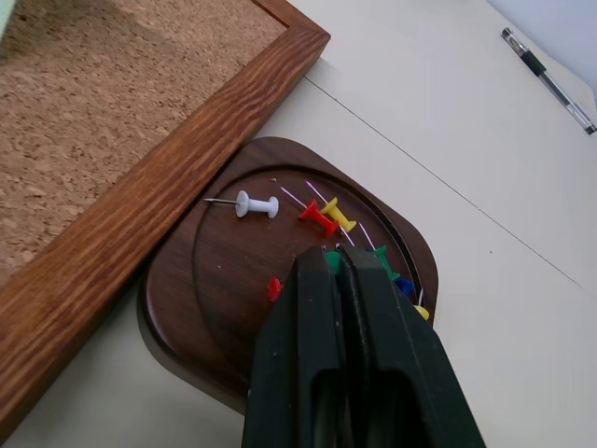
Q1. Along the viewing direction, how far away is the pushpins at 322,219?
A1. The pushpins at 322,219 sits about 132 mm away.

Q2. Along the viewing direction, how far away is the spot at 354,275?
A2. The spot at 354,275 sits about 77 mm away.

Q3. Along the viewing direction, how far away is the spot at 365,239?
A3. The spot at 365,239 sits about 144 mm away.

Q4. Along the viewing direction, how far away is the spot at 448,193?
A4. The spot at 448,193 sits about 207 mm away.

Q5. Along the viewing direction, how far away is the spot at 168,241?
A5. The spot at 168,241 sits about 98 mm away.

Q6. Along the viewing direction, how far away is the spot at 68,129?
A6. The spot at 68,129 sits about 100 mm away.

